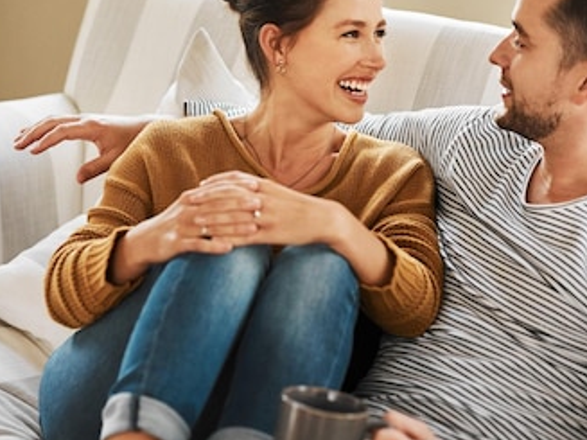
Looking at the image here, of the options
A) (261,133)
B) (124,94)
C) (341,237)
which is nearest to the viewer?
(341,237)

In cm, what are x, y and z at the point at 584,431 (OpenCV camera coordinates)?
(32, 23, 163)

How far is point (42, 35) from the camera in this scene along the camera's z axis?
3724mm

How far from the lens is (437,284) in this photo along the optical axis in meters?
1.75

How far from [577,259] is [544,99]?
0.64 ft

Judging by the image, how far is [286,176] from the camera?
192 centimetres

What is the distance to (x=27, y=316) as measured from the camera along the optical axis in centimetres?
219

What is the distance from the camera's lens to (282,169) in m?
1.93

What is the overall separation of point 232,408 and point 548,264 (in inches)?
16.0

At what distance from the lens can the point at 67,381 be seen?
1.77 m

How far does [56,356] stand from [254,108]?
0.46m

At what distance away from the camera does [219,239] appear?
5.40ft

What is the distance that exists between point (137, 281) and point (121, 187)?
164 millimetres

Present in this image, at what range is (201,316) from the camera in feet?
5.22

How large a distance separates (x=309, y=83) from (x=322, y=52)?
0.04 metres

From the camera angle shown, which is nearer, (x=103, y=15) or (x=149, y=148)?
(x=149, y=148)

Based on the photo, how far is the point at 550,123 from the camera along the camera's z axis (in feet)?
5.69

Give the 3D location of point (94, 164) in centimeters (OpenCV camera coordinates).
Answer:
(-28, -8, 208)

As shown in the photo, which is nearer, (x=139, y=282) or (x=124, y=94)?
(x=139, y=282)

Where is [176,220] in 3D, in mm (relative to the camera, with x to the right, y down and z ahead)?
(-132, 0, 1679)

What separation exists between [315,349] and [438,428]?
0.60 ft

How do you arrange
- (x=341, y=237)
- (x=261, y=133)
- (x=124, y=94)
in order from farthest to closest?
(x=124, y=94)
(x=261, y=133)
(x=341, y=237)

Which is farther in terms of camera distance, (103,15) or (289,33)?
(103,15)
